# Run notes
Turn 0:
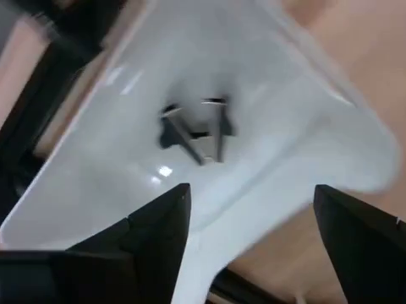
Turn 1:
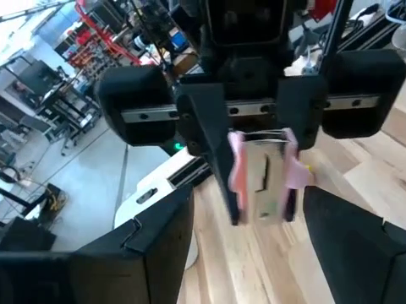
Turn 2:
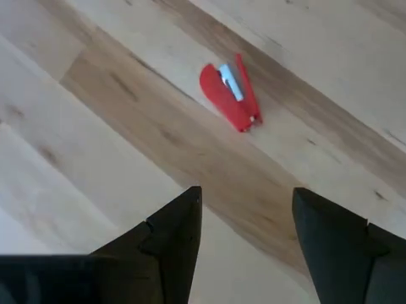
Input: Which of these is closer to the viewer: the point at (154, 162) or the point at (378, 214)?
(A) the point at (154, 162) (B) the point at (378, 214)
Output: B
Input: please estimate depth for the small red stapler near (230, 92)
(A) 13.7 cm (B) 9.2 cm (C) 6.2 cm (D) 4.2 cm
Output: A
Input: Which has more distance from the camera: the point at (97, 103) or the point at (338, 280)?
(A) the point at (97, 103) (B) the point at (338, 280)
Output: A
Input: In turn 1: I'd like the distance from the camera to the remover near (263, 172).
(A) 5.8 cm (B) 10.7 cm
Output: B
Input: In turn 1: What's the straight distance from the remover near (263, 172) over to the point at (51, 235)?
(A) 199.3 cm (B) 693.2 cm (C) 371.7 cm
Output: C
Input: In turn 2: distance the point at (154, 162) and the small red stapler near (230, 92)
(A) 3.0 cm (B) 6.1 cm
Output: B
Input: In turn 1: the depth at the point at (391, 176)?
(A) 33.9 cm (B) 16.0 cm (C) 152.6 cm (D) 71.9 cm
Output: A
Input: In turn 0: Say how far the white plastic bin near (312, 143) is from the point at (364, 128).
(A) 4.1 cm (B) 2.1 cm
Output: A
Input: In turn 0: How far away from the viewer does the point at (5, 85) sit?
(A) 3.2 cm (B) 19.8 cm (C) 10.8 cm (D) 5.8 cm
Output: B
